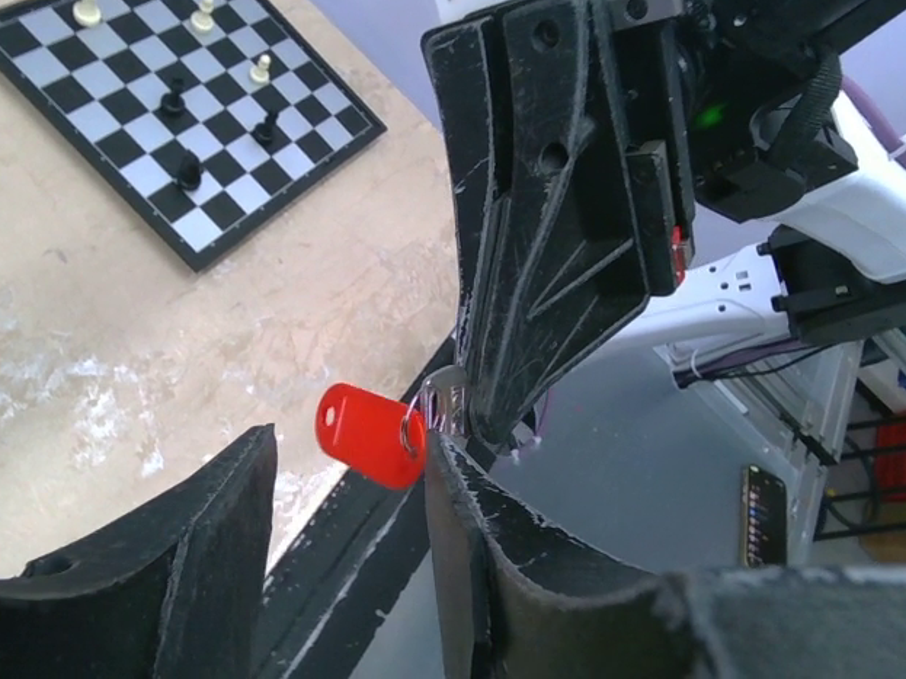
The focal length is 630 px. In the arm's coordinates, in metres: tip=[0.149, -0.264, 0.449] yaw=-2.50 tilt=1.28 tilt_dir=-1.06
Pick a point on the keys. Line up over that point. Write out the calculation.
Keys: pixel (371, 434)
Where the gripper would land: (148, 556)
Error right in the image: about 0.013 m
Error up in the image: about 0.007 m
Image right, in the arm's axes = (cos(yaw), sin(yaw)) = (cos(-2.50), sin(-2.50)) = (-0.801, -0.598)
Image up, in the arm's axes = (-sin(yaw), cos(yaw)) = (0.598, -0.801)
Move = error right * image right + error up * image up = 0.013 * (-0.801, -0.598) + 0.007 * (0.598, -0.801) = (-0.006, -0.013) m
New position = tip + move = (0.149, -0.264) + (-0.006, -0.013) = (0.143, -0.277) m
Distance to move = sqrt((-0.006)^2 + (-0.013)^2) = 0.014 m
Lined up before moving (within 0.02 m)? 0.014 < 0.02, so yes
